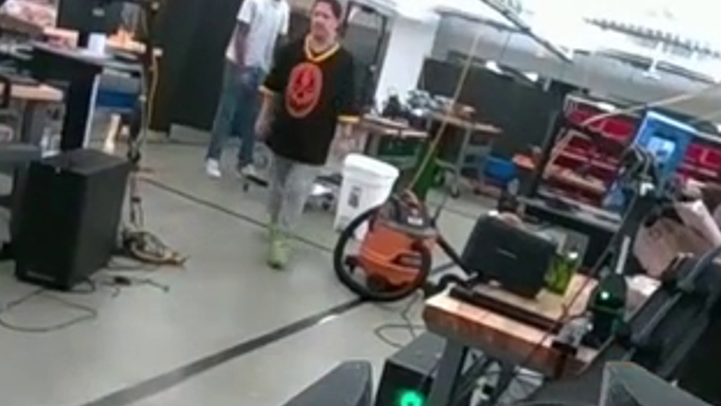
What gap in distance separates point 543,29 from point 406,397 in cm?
375.7

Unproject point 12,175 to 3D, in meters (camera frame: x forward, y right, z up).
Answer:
(3.975, -1.745, 0.131)

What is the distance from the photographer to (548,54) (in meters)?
5.39

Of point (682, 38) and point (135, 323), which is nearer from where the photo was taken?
point (135, 323)

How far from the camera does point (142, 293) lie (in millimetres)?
3991

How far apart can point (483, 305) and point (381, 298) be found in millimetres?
2981

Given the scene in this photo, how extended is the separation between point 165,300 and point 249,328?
0.47m

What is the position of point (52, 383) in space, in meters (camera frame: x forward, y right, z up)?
(2.895, -1.159, -0.687)

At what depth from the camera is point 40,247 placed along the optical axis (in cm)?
373.8

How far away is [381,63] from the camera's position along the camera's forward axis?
577.0 centimetres

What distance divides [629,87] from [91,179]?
3563 millimetres

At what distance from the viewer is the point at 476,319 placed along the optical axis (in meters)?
1.83

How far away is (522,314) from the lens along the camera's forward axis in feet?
6.45

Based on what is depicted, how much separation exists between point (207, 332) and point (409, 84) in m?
2.74

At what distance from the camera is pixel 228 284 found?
175.56 inches

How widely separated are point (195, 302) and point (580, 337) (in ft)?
8.68

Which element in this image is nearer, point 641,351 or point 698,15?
point 641,351

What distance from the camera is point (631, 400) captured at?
0.285 feet

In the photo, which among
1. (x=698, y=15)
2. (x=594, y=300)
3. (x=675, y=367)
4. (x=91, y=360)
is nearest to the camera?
(x=675, y=367)

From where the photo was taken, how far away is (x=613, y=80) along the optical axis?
5.24m

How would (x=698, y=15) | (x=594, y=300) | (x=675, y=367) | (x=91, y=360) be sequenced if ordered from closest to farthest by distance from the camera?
(x=675, y=367)
(x=594, y=300)
(x=91, y=360)
(x=698, y=15)

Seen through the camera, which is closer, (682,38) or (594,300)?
(594,300)

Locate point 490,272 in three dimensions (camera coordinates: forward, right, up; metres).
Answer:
(2.204, 0.388, -0.208)
